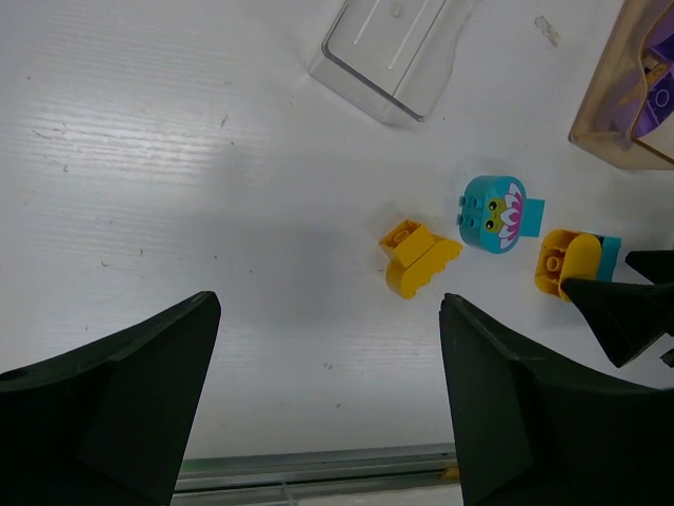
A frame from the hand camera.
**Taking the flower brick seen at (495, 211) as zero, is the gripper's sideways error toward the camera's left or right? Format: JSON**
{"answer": "left"}

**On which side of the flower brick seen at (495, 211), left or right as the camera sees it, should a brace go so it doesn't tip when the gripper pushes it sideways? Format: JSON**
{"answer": "right"}

